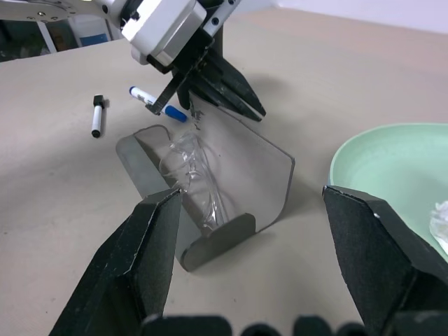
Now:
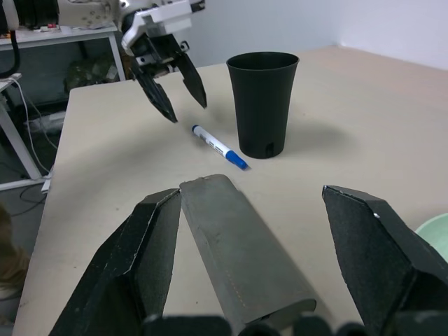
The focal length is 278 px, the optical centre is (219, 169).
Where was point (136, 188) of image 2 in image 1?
[70, 158]
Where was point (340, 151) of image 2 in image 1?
[278, 100]
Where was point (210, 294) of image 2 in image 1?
hidden
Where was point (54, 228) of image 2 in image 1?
out of view
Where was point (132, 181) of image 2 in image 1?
[65, 152]
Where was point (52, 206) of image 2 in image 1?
out of view
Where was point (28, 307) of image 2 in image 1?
out of view
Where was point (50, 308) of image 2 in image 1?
out of view
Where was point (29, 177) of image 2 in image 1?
out of view
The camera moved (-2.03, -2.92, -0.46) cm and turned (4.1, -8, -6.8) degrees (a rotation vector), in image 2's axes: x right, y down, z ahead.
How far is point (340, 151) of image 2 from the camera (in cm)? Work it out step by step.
Same point in image 1: (278, 100)
Lens distortion: small
With the camera's turn undone = (278, 100) rotated by (-4.1, 8, 6.8) degrees = (326, 128)
Parallax in y = 128 - 151 = -23 px
Pixels from centre = 128 - 169 = -41 px
Depth = (focal length × move down - pixels from centre × move ahead) / parallax = (278 × (-2.92) - (-41) × (-0.46)) / (-23) = (-811.76 - 18.86) / (-23) = -830.62 / (-23) = 36.1 cm
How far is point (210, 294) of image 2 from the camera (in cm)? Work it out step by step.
Same point in image 1: hidden, so can't triangulate
Depth ≈ 20.7 cm
